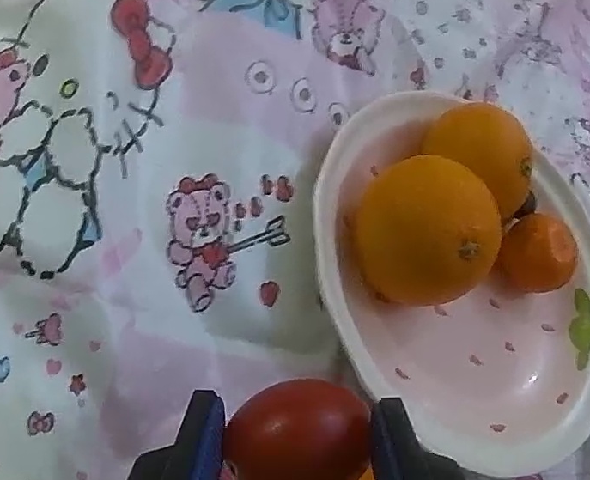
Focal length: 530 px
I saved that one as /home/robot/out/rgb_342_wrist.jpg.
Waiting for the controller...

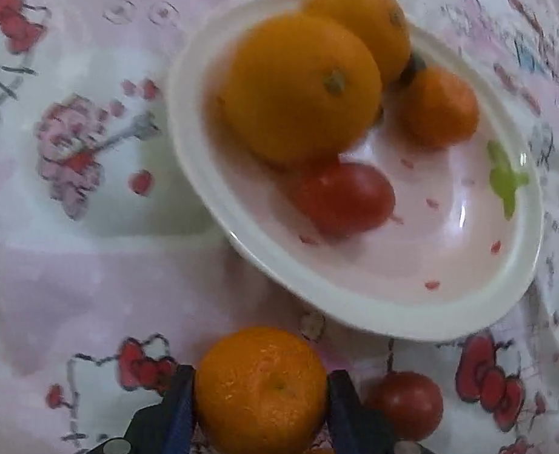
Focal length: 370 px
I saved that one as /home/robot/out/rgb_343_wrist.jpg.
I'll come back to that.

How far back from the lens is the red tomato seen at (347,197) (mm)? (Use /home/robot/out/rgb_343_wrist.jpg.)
139
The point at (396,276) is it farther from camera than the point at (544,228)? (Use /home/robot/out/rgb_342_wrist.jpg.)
No.
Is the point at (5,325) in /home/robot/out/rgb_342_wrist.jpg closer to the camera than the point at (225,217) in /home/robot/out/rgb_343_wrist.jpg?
No.
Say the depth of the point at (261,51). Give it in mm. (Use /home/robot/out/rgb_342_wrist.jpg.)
236
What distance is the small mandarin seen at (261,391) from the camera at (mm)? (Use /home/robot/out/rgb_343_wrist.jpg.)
94
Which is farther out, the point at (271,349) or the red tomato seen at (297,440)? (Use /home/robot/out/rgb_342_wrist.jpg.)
point at (271,349)
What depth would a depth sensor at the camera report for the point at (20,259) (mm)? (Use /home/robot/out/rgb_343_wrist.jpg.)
110
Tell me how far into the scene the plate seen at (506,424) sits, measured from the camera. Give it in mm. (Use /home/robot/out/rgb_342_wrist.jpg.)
228
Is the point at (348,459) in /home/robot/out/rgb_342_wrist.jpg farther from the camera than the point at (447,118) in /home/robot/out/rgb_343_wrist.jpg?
No.
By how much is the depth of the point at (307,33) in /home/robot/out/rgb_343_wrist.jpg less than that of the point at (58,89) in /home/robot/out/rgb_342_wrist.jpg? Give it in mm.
57
